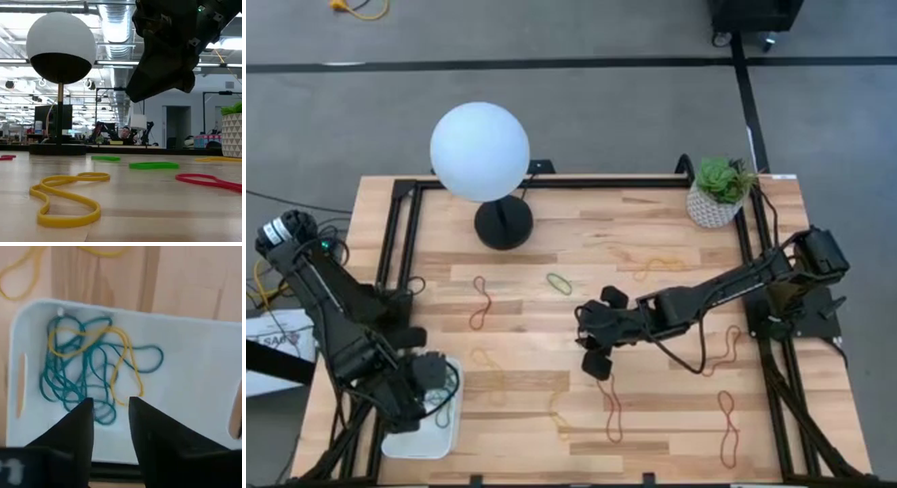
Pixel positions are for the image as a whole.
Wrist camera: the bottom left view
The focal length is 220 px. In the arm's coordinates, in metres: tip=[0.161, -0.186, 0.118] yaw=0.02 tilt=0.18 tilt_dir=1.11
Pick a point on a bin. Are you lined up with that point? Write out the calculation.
Bin: pixel (200, 361)
Where the gripper would land: (93, 364)
Error right in the picture ≈ 0.117 m
Error up in the picture ≈ 0.003 m
Picture right, in the arm's axes = (cos(yaw), sin(yaw)) = (cos(0.02), sin(0.02)) = (1.000, 0.020)
Picture up, in the arm's axes = (-sin(yaw), cos(yaw)) = (-0.020, 1.000)
Move = error right * picture right + error up * picture up = 0.117 * (1.000, 0.020) + 0.003 * (-0.020, 1.000) = (0.117, 0.005) m
New position = tip + move = (0.161, -0.186) + (0.117, 0.005) = (0.278, -0.181) m
Length of the move = sqrt(0.117^2 + 0.005^2) = 0.117 m
Lined up (within 0.02 m)? 0.117 >= 0.02, so no
